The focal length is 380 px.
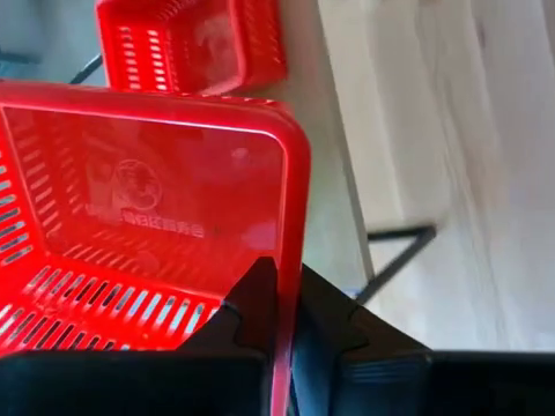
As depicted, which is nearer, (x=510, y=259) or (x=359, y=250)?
(x=359, y=250)

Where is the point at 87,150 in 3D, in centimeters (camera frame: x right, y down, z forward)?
(-8.0, -2.4, 15.2)

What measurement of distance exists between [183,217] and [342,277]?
14.6 cm

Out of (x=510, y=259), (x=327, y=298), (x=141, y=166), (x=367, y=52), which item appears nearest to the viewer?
(x=327, y=298)

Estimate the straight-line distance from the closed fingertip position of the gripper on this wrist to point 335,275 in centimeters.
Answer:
16.6

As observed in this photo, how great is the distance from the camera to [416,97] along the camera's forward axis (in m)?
0.360

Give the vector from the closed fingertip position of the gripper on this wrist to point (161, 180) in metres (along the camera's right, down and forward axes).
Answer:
(-0.050, -0.031, 0.041)

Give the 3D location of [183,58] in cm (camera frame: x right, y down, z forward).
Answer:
(-8.3, -13.1, 32.3)

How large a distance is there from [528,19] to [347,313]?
335mm

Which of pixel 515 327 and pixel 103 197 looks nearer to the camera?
pixel 103 197

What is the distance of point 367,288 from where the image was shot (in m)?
0.250

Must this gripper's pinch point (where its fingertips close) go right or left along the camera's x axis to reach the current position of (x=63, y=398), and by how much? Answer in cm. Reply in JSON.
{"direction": "left", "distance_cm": 2.2}

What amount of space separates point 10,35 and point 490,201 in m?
3.574

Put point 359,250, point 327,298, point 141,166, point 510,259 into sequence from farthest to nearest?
point 510,259
point 359,250
point 141,166
point 327,298

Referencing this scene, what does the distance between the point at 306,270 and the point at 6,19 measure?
374.3 centimetres

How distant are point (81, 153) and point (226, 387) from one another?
0.148m

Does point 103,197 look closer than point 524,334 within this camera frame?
Yes

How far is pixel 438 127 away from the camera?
35.2cm

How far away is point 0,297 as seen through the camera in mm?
158

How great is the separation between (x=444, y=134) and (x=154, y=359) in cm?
36.4

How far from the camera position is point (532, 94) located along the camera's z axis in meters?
0.306

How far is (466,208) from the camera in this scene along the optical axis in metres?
0.347

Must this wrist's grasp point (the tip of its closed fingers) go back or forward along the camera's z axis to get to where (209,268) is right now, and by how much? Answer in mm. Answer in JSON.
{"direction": "forward", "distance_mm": 50}

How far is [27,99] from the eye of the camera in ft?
0.282

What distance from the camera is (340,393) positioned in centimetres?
6.1

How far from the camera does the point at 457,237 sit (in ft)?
1.165

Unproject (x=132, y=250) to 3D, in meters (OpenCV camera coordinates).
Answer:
(-0.068, 0.020, 0.169)
